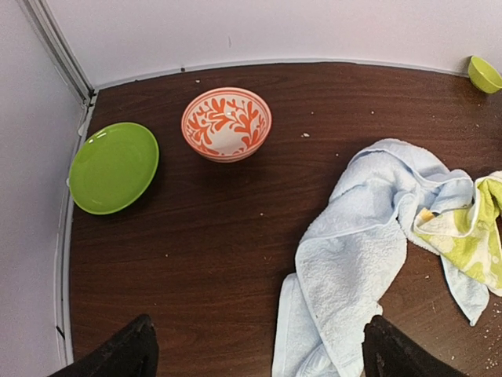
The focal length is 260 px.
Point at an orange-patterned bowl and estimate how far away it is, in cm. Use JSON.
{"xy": [227, 122], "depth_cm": 36.9}
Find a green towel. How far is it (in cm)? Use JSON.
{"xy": [463, 233], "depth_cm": 27.6}
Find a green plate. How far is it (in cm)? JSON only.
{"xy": [114, 166], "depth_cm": 35.0}
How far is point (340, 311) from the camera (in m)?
0.243
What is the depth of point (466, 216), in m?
0.288
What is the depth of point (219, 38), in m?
0.416
